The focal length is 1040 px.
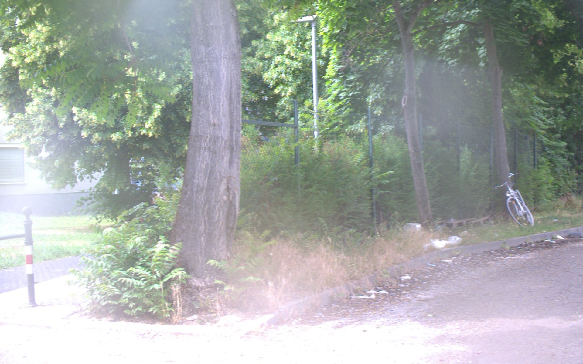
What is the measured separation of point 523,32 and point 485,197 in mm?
4156

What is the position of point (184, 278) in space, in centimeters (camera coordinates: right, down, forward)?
(-92, 87, 910)

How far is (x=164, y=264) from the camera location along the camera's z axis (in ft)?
31.4

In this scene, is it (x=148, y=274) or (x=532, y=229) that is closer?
(x=148, y=274)

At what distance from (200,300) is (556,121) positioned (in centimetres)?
2183

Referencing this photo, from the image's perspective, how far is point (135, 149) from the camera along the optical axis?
27308 millimetres

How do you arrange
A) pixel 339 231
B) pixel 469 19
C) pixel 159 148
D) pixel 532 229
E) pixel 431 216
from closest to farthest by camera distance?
pixel 339 231 < pixel 431 216 < pixel 532 229 < pixel 469 19 < pixel 159 148

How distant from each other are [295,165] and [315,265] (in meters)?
2.42

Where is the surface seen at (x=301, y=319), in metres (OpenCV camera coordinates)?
(0.11, 1.27, 9.37)

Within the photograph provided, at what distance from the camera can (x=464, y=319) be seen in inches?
382

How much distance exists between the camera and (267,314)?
9386mm

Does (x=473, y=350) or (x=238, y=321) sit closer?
(x=473, y=350)

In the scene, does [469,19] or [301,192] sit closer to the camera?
[301,192]

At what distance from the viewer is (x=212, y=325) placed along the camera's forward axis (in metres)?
9.11

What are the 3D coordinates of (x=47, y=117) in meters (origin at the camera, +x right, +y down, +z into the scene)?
(-5.70, -1.43, 24.50)

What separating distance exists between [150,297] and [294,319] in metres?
1.31

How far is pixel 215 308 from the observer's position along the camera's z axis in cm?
934

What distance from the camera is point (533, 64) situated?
24336 millimetres

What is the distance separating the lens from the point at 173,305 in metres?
9.31

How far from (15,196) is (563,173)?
21.3 metres

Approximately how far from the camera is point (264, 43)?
1290 inches

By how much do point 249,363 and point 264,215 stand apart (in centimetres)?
430

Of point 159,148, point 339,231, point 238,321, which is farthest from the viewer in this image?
point 159,148
